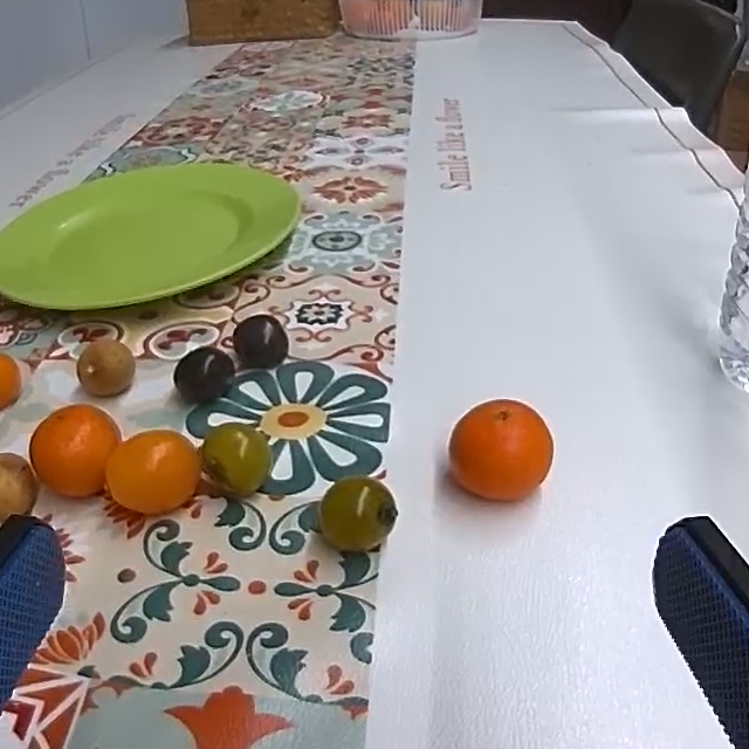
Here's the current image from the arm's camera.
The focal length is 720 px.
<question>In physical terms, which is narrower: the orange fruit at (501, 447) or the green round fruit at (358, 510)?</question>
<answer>green round fruit</answer>
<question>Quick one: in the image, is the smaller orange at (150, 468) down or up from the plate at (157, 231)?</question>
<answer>down</answer>
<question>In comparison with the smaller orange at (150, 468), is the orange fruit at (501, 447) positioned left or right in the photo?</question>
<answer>right</answer>
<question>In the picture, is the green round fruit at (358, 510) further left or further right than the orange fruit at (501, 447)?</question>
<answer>left</answer>
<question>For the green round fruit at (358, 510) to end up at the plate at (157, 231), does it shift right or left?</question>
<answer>left</answer>
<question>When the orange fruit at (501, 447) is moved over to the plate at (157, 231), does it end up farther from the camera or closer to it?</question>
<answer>farther</answer>
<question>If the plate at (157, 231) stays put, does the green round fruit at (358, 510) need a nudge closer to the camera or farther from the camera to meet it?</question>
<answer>farther</answer>
